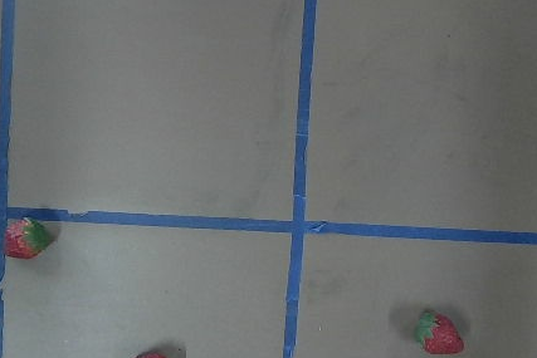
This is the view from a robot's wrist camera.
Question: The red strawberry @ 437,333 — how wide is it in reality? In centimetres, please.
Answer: The red strawberry @ 437,333 is roughly 3.2 cm across.

